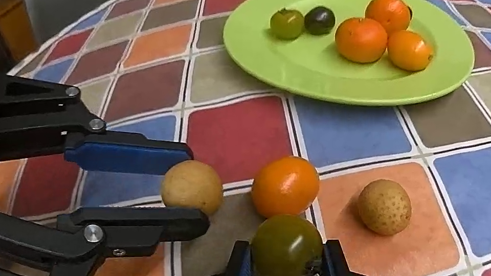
<question>Which of the small tan fruit located at (384, 207) or the green tomato located at (287, 248) does not have the other one to its right, from the camera's view?</question>
<answer>the small tan fruit</answer>
<question>Moving the green plate located at (446, 73) the greatest distance sideways to touch a side border, which border, left or right, would it touch?</question>
<answer>left</answer>
<question>After a horizontal flip of the picture, which one should I tell a viewer is the leftmost, the green tomato located at (287, 248) or the small tan fruit located at (384, 207)?</question>
<answer>the small tan fruit</answer>
<question>Scanning the photo from top to bottom, which of the green tomato located at (287, 248) or the larger tan fruit located at (193, 188) would you reach first?</question>
<answer>the larger tan fruit</answer>
